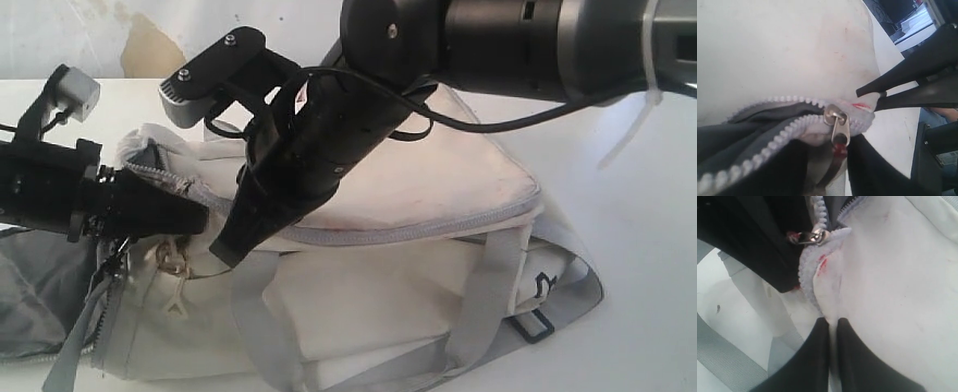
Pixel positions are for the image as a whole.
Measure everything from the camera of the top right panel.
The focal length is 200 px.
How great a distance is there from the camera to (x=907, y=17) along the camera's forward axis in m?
3.381

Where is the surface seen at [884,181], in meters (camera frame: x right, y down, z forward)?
(0.020, 0.032, 0.069)

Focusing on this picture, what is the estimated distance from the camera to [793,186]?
0.225 feet

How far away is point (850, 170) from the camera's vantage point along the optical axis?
10.9 centimetres

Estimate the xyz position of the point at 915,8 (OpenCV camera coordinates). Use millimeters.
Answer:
(1452, -1316, 3317)

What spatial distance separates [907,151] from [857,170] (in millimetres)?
423

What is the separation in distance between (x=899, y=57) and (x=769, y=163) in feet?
2.323

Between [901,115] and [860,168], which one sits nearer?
[860,168]

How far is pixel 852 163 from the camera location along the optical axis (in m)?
0.104

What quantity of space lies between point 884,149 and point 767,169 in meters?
0.379

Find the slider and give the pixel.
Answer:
[830,115]

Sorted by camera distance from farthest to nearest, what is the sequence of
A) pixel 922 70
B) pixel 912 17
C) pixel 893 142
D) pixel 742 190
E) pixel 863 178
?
pixel 912 17 → pixel 893 142 → pixel 922 70 → pixel 863 178 → pixel 742 190

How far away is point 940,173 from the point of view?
51.3 cm

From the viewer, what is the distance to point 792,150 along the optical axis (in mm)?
88

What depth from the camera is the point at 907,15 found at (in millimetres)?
3349

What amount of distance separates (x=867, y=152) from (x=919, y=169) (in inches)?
17.19

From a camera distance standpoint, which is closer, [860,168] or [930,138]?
[860,168]

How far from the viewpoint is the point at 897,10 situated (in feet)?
11.066
